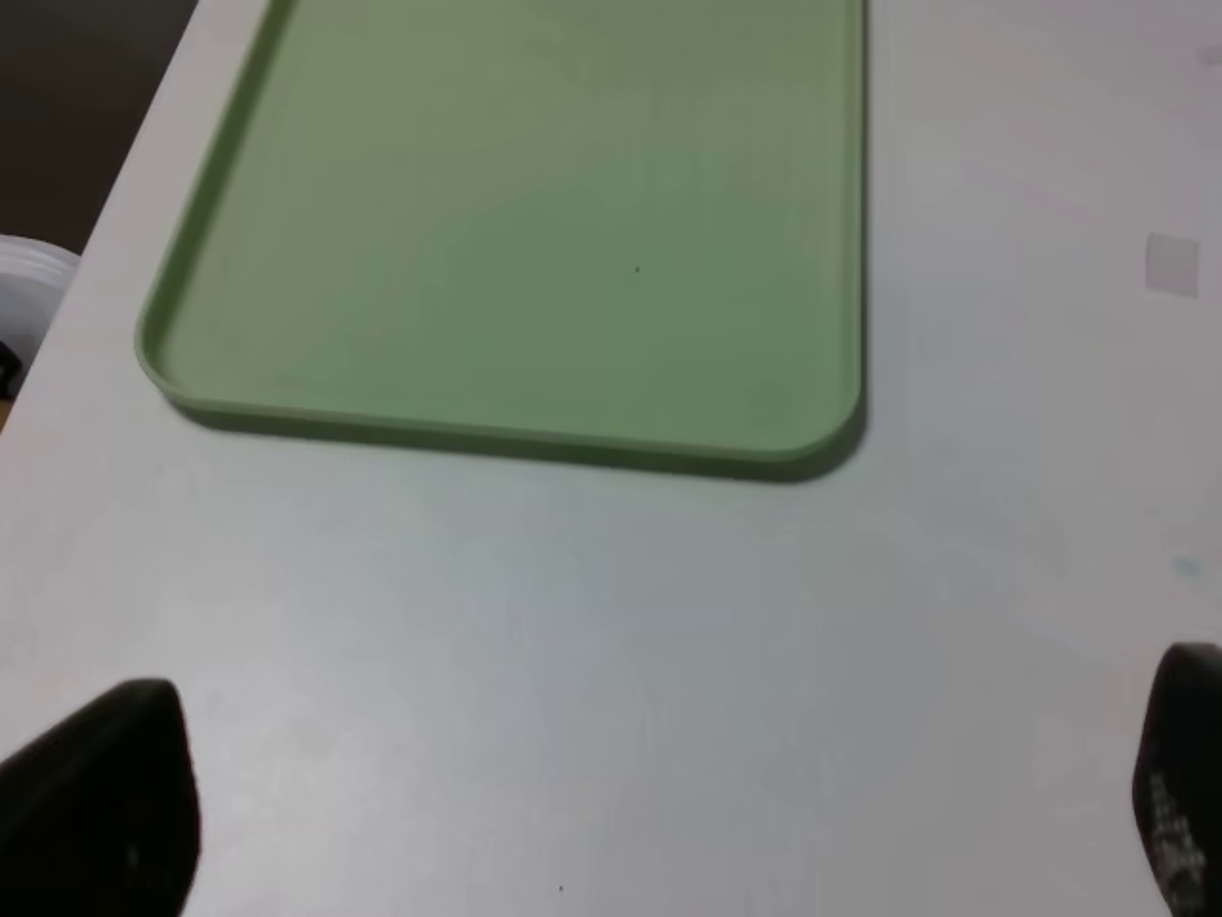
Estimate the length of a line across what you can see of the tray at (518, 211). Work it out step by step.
Real size ≈ 26.8 cm
Edge pixels: (181, 234), (864, 240)
Size in the image = √((864 - 181)² + (240 - 234)²) = 683 px
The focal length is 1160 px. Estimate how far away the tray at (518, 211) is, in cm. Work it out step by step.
Depth = focal length × real size / size in the image = 1160 × 26.8 / 683 = 45.5 cm
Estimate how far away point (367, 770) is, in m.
0.35
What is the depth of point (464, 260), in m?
0.46
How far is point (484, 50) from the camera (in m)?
0.52
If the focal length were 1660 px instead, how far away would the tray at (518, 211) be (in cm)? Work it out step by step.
Depth = focal length × real size / size in the image = 1660 × 26.8 / 683 = 65.1 cm
